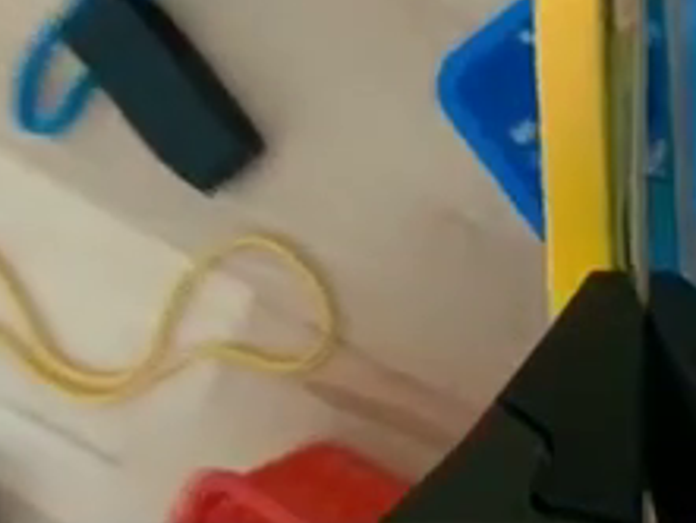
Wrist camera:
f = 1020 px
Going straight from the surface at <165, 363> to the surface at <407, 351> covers 71 mm.
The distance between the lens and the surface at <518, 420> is 72 mm.
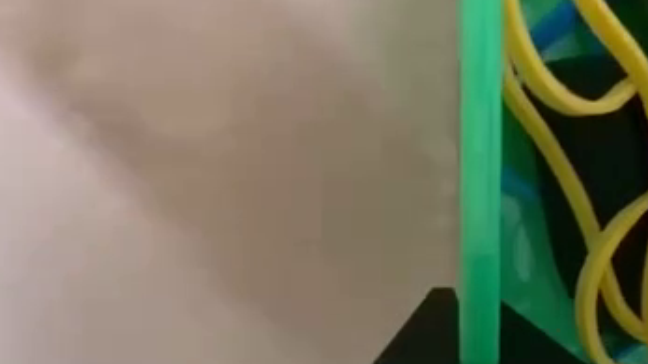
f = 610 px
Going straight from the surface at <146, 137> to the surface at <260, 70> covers 25 mm.
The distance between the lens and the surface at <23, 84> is 120 mm.
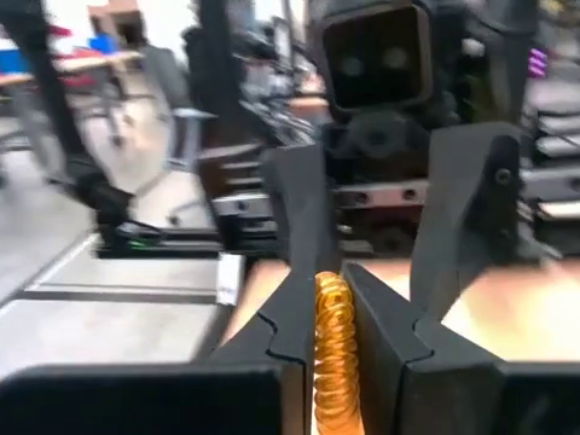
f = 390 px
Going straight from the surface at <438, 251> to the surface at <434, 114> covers 80 mm.
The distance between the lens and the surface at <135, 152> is 4127 mm.
